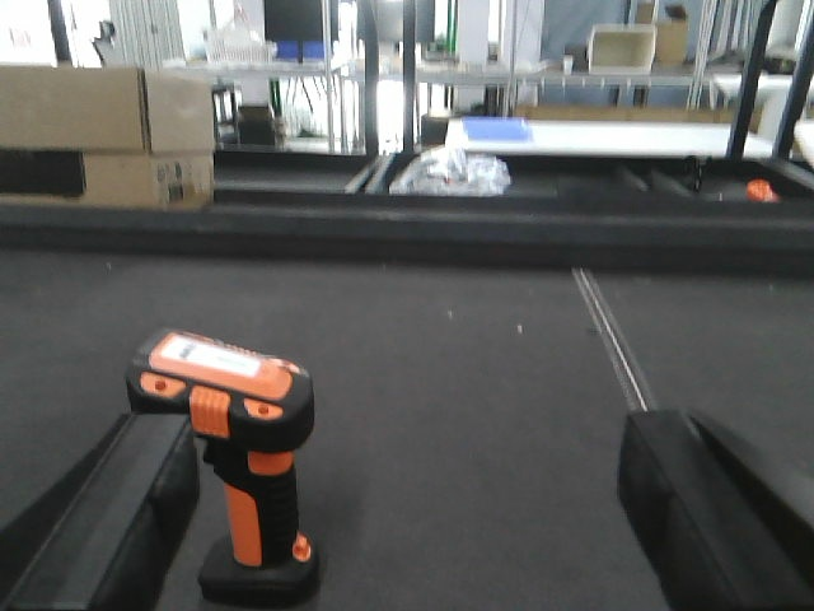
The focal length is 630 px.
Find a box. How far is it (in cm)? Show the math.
Pixel: (55, 108)
Opposite edges: (106, 152), (108, 69)
Size in pixels = sqrt((108 - 106)**2 + (152 - 69)**2) = 83 px
Physical size ~ 12.1 cm
Distance = focal length * physical size / size in pixels = 630 * 12.1 / 83 = 91.8 cm
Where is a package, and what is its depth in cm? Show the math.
Pixel: (441, 171)
Opposite edges: (403, 171), (508, 171)
Size in pixels = 508 - 403 = 105 px
Physical size ~ 26.8 cm
Distance = focal length * physical size / size in pixels = 630 * 26.8 / 105 = 160.8 cm
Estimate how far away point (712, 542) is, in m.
0.08
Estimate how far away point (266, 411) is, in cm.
36.1
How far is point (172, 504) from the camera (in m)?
0.10
